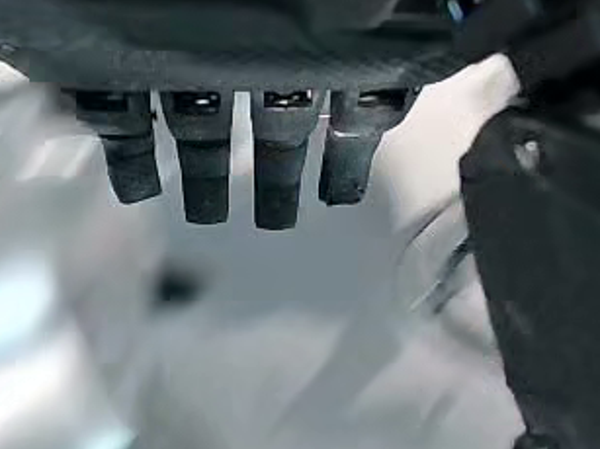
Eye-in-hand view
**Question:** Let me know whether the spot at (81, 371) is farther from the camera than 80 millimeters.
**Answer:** Yes.

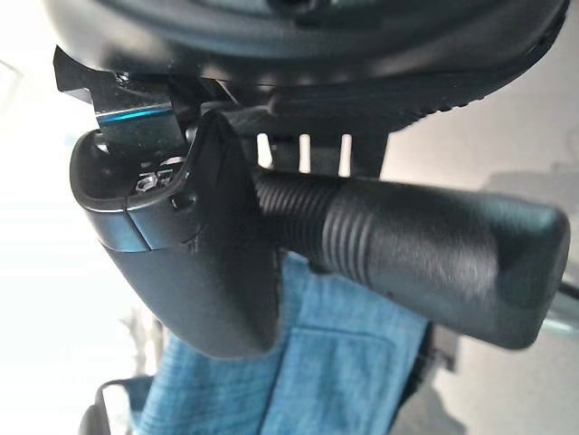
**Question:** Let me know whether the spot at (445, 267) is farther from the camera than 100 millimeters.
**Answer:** No.

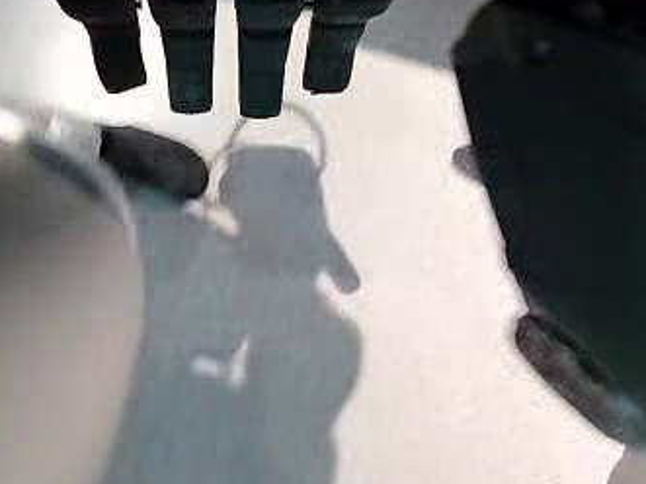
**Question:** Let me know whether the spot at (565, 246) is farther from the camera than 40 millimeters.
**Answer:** Yes.

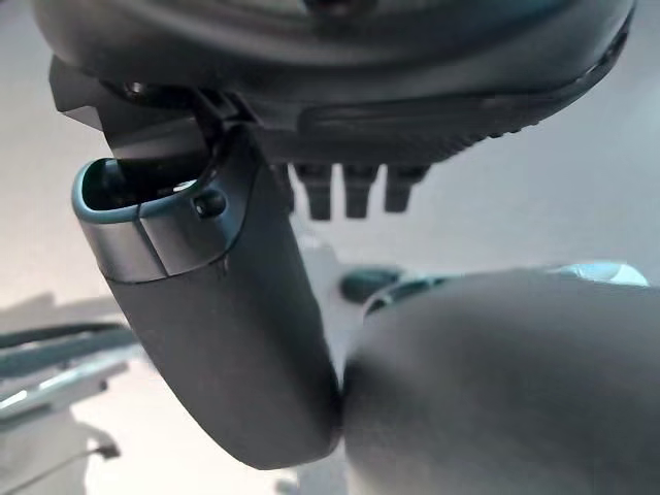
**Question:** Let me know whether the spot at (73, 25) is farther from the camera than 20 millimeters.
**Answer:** Yes.

